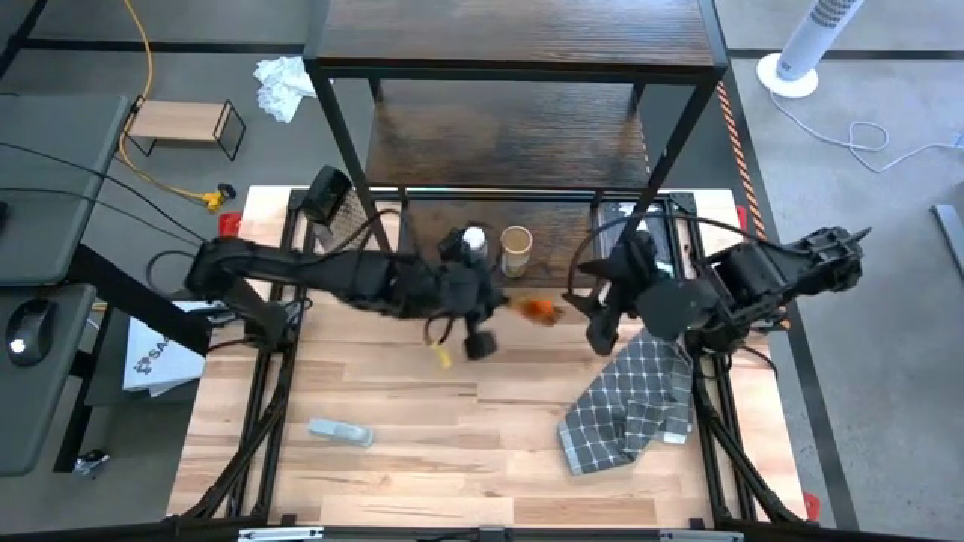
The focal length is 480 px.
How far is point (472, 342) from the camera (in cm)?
69.3
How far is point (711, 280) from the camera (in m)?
0.540
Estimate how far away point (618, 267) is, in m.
0.575
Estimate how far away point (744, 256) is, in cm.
53.7
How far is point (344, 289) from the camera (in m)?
0.596
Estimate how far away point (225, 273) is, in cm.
62.1
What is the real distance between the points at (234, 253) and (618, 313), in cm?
50.8
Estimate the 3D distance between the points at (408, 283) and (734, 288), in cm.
38.5
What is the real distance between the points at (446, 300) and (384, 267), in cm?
10.0
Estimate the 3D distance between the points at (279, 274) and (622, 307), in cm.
44.6
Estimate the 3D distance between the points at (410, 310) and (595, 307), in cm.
24.5
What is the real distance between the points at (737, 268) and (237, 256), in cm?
61.1
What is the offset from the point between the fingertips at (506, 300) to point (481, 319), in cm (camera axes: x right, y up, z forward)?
-4.2, -2.6, -6.2
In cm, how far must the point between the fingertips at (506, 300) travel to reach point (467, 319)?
10.0
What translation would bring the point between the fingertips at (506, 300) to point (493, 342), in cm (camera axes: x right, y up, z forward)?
-2.4, -5.5, -9.7
